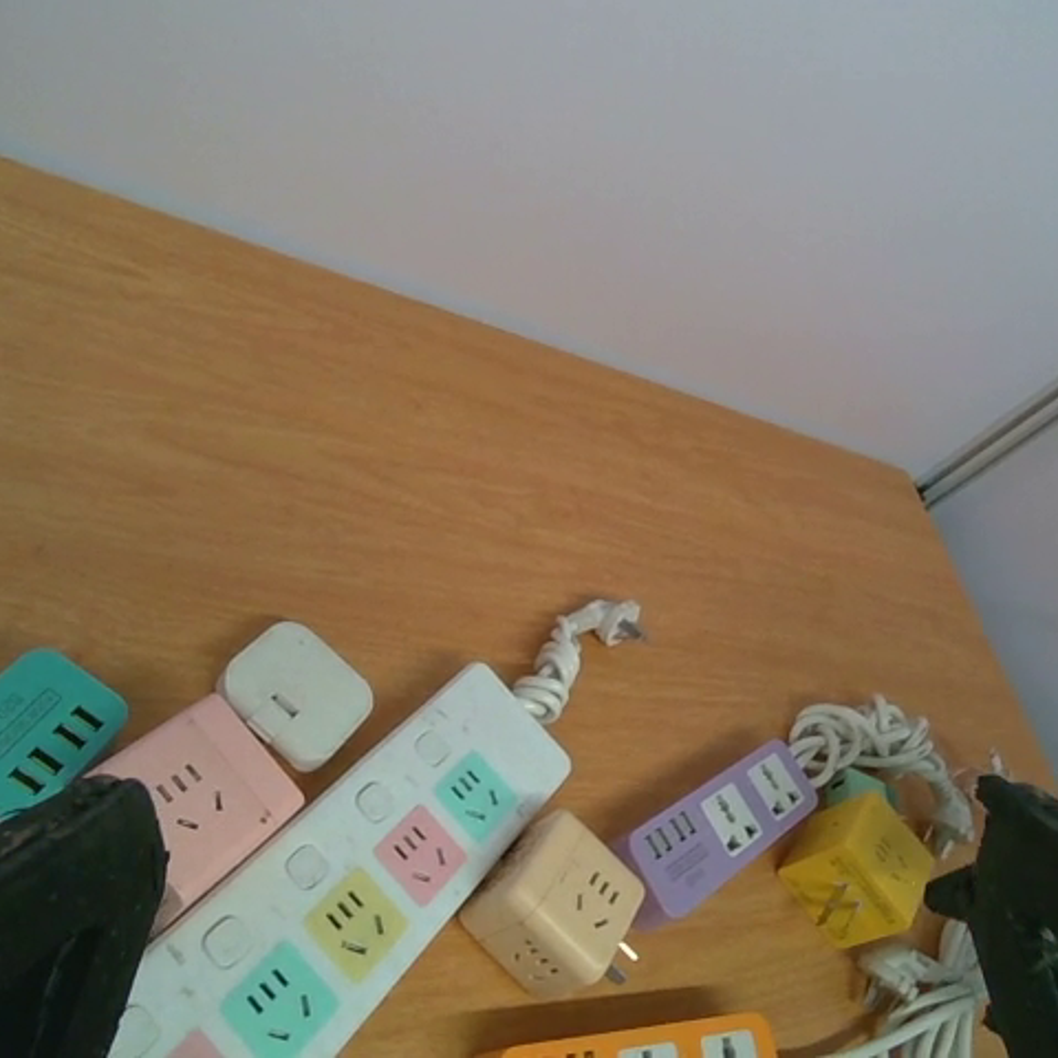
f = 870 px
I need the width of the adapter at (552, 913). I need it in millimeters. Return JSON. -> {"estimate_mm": 68}
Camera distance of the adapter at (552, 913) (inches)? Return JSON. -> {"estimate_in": 15}
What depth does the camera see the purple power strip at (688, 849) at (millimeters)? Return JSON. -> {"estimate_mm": 467}
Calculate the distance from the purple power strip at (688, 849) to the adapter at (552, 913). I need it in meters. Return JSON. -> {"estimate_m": 0.12}
